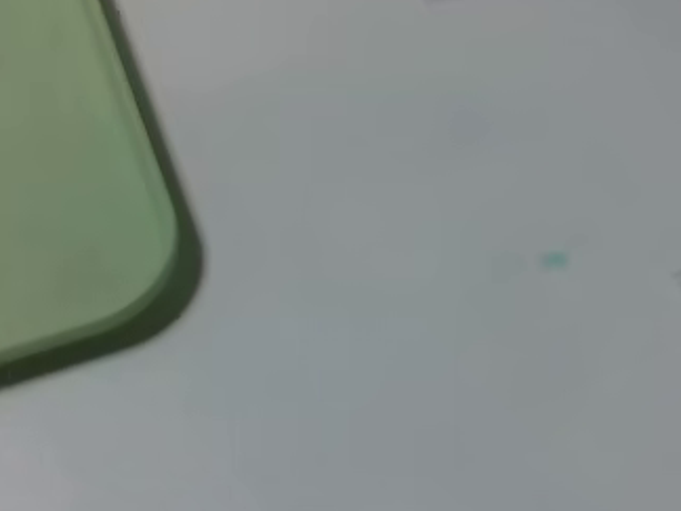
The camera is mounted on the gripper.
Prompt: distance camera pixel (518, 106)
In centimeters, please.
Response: 44.4 cm.

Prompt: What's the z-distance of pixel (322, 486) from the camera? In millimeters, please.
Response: 369 mm.

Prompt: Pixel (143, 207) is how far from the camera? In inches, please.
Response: 16.6 in.

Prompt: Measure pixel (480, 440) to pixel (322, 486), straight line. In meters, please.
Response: 0.048 m.

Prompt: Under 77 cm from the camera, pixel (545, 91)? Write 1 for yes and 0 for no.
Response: 1

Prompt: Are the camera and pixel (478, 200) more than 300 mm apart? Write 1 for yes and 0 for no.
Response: 1

